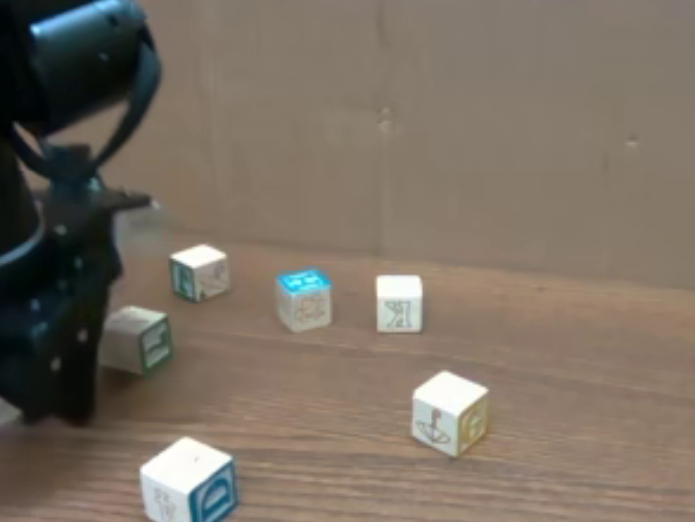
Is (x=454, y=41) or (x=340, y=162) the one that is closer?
(x=454, y=41)

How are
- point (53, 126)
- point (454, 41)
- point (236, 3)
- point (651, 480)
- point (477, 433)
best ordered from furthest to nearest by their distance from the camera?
point (236, 3) → point (454, 41) → point (477, 433) → point (651, 480) → point (53, 126)

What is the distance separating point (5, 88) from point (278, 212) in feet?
1.134

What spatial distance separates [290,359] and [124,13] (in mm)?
234

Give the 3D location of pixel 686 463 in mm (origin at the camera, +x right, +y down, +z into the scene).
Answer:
(181, 108, 390)

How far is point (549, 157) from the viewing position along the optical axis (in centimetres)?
58.5

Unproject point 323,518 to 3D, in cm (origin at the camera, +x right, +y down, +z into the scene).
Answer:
(-1.1, 12.2, 36.4)

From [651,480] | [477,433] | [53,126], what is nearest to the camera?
[53,126]

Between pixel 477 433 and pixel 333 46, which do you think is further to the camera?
pixel 333 46

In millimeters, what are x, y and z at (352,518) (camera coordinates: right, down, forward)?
(3, 122, 363)

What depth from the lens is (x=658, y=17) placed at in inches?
20.73

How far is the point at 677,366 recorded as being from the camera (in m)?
0.479

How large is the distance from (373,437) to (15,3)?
26.5cm

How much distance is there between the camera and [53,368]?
0.384 m

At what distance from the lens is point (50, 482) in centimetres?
39.5

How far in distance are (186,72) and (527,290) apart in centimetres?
33.0

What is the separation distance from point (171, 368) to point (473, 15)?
1.074ft

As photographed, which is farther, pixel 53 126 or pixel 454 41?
pixel 454 41

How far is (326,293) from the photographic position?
53.0 centimetres

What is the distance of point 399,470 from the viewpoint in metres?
0.393

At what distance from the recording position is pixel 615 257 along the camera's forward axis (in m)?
0.598

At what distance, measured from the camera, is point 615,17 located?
1.756 feet

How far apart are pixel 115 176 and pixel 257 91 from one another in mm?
164
